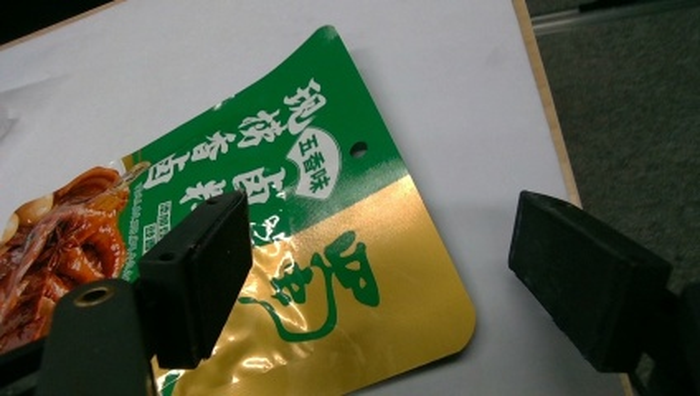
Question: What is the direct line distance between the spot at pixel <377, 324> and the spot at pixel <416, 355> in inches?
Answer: 0.6

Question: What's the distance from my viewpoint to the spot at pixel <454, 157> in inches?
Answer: 5.6

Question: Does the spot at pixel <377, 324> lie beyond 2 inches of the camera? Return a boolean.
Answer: True

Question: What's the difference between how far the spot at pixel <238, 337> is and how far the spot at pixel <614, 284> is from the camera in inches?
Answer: 2.3

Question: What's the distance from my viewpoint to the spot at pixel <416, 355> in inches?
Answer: 4.2

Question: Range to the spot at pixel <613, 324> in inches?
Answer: 2.6

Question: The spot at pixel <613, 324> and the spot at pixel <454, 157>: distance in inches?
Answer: 3.4

